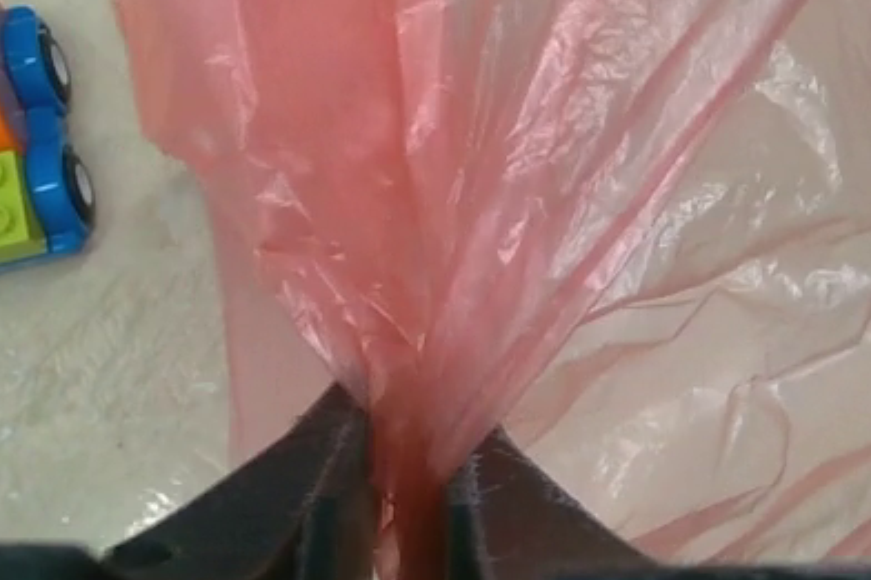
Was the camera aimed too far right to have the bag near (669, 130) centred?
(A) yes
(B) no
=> B
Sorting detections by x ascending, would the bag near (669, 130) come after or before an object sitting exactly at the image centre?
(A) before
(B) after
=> B
